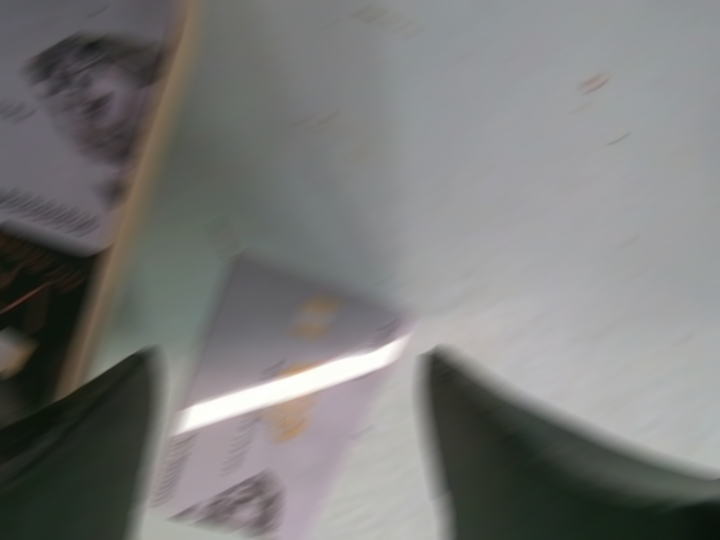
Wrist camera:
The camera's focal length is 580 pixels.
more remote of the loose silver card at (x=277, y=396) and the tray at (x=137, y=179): the loose silver card
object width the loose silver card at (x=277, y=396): 0.05 metres
